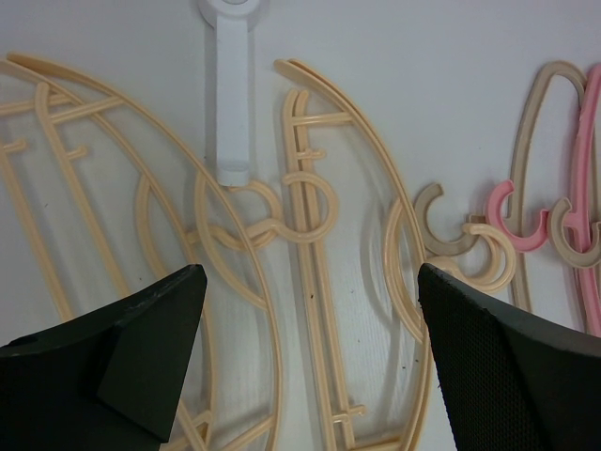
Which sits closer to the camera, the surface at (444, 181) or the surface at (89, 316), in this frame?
Looking at the surface at (444, 181) and the surface at (89, 316), the camera sits closer to the surface at (89, 316).

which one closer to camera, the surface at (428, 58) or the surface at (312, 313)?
In the depth comparison of the surface at (428, 58) and the surface at (312, 313), the closer one is the surface at (312, 313).

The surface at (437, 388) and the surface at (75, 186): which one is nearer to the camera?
In the depth comparison of the surface at (437, 388) and the surface at (75, 186), the closer one is the surface at (75, 186).

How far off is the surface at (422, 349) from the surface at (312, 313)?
The vector from the surface at (312, 313) to the surface at (422, 349) has a length of 4.6 in.

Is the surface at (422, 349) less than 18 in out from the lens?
Yes

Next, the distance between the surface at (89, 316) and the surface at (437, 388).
Measured point to point, the surface at (89, 316) and the surface at (437, 388) are 13.7 in apart.

